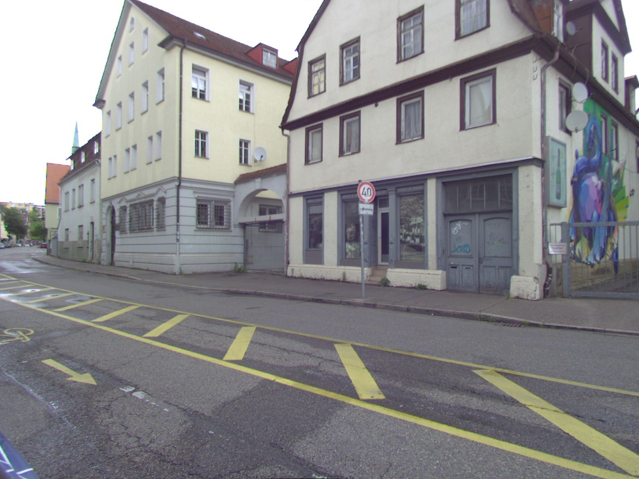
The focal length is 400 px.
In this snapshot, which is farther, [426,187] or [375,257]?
[375,257]

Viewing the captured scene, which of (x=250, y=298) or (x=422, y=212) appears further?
(x=422, y=212)

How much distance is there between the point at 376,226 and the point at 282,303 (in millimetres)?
5497

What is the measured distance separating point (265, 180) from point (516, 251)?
1176 centimetres

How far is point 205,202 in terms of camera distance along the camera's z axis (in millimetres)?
20007

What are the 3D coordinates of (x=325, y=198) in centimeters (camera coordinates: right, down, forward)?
(23, -160, 1606)

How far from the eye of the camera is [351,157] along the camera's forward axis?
49.6ft

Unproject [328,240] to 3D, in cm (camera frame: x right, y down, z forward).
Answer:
(33, 3, 1589)

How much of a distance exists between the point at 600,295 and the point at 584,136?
580 centimetres

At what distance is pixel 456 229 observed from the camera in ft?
40.8

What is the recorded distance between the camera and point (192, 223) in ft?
63.7

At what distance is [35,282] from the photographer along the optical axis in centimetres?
1613

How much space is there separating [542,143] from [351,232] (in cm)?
686

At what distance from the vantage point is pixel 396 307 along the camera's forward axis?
984cm

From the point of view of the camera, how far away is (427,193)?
12869 millimetres

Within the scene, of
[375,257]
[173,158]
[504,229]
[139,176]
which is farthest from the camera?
[139,176]

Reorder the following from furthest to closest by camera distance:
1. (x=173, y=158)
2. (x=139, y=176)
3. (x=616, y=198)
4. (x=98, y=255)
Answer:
(x=98, y=255) → (x=139, y=176) → (x=173, y=158) → (x=616, y=198)

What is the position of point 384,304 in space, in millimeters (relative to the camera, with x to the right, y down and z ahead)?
(1640, 1607, 10165)

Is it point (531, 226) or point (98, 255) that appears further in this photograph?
point (98, 255)

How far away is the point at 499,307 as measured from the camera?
9442mm

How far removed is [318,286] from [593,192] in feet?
32.8

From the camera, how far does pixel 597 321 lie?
801 cm

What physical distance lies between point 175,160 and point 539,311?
1605cm
